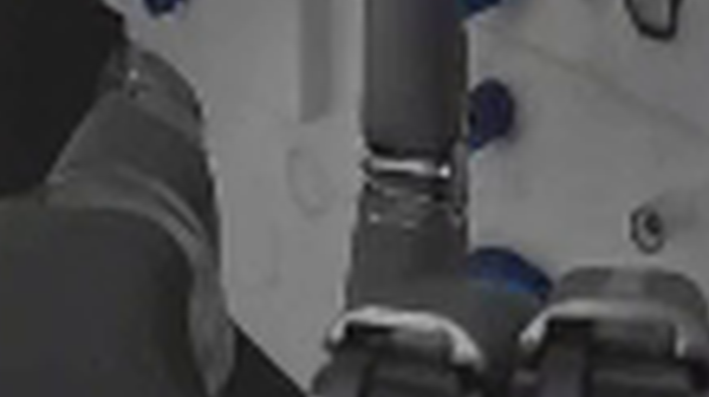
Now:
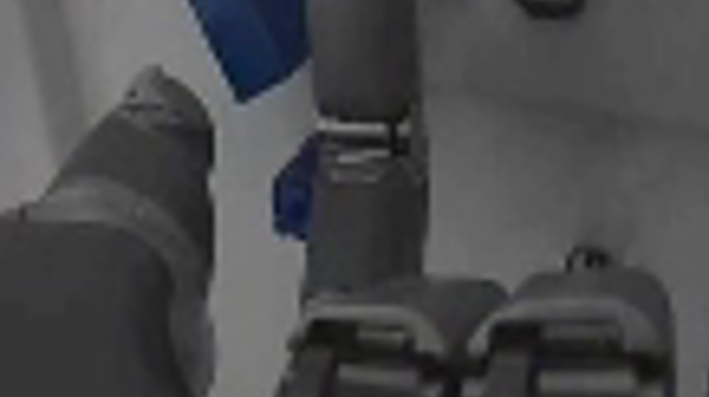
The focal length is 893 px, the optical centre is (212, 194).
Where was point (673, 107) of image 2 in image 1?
out of view
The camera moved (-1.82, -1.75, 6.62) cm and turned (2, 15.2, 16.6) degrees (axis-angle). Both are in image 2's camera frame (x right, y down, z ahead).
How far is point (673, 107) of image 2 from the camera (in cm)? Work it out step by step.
Same point in image 1: out of view, so can't triangulate
Depth by eye: about 13.0 cm
